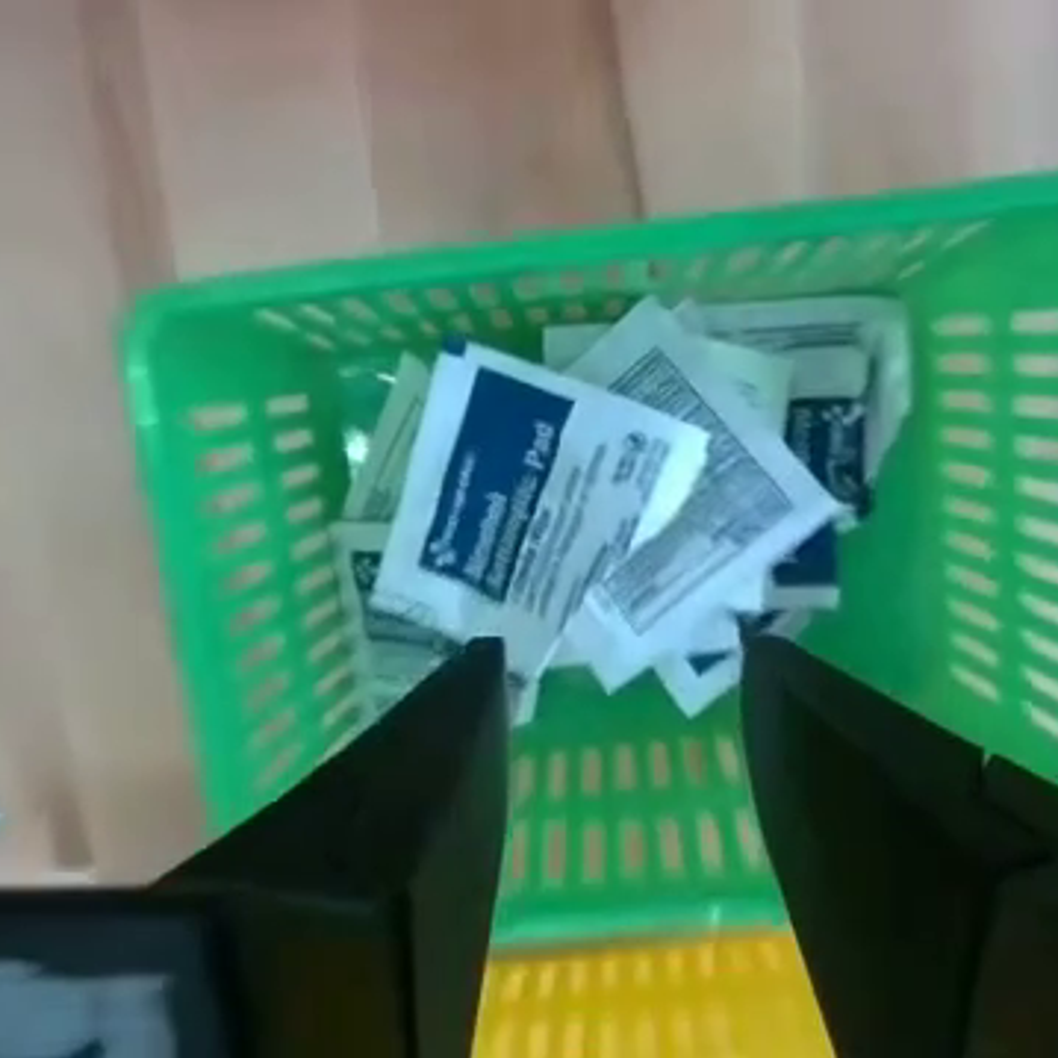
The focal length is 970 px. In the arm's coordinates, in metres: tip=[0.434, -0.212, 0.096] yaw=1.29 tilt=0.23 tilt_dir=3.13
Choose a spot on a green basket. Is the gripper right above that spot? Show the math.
Green basket: at (988, 620)
Going straight down, the gripper lands at: (633, 591)
Error right in the image ≈ 0.069 m
Error up in the image ≈ -0.009 m
Image right, in the arm's axes = (cos(yaw), sin(yaw)) = (cos(1.29), sin(1.29)) = (0.277, 0.961)
Image up, in the arm's axes = (-sin(yaw), cos(yaw)) = (-0.961, 0.277)
Move = error right × image right + error up × image up = 0.069 × (0.277, 0.961) + (-0.009) × (-0.961, 0.277) = (0.028, 0.064) m
Target = tip + move = (0.434, -0.212) + (0.028, 0.064) = (0.462, -0.148) m
Distance to move = √(0.028² + 0.064²) = 0.070 m
Lined up (within 0.02 m)? 0.070 ≥ 0.02, so no
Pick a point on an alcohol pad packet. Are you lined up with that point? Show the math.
Alcohol pad packet: at (549, 458)
Going straight down, the gripper lands at: (633, 591)
Error right in the image ≈ -0.015 m
Error up in the image ≈ 0.023 m
Image right, in the arm's axes = (cos(yaw), sin(yaw)) = (cos(1.29), sin(1.29)) = (0.277, 0.961)
Image up, in the arm's axes = (-sin(yaw), cos(yaw)) = (-0.961, 0.277)
Move = error right × image right + error up × image up = -0.015 × (0.277, 0.961) + 0.023 × (-0.961, 0.277) = (-0.026, -0.008) m
Target = tip + move = (0.434, -0.212) + (-0.026, -0.008) = (0.408, -0.220) m
Distance to move = √((-0.026)² + (-0.008)²) = 0.027 m
Lined up (within 0.02 m)? 0.027 ≥ 0.02, so no
